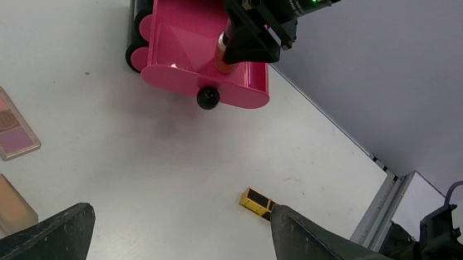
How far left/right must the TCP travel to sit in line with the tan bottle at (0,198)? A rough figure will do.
Left by 20 centimeters

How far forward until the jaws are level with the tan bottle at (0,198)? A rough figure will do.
~11 centimeters

